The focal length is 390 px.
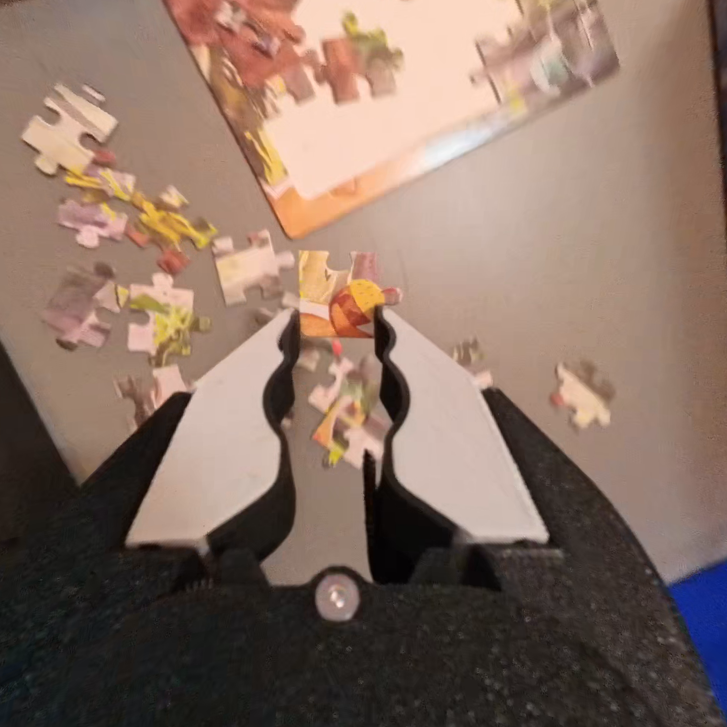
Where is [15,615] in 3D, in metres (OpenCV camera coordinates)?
(-0.048, 0.035, 0.052)

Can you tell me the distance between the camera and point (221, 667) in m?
0.05

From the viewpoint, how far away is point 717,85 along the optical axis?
240mm

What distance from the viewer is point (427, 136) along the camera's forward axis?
21.1 cm

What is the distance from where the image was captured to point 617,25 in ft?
0.73

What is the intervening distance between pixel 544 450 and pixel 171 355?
0.610 ft

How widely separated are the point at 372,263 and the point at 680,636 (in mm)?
129

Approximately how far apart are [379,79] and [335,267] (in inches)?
4.80

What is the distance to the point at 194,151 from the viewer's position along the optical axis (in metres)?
0.19

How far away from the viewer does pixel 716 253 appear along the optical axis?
0.26m

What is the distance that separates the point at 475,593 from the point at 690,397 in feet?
0.96

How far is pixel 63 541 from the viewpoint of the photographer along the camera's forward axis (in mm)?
60

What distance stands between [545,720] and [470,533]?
2.4 cm

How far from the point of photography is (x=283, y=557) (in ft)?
0.75

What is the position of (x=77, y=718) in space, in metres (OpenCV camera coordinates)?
(-0.031, 0.038, 0.041)

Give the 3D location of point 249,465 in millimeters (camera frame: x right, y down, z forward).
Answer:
(-23, 20, 74)

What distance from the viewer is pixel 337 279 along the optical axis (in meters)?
0.15

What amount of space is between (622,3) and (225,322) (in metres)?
0.29
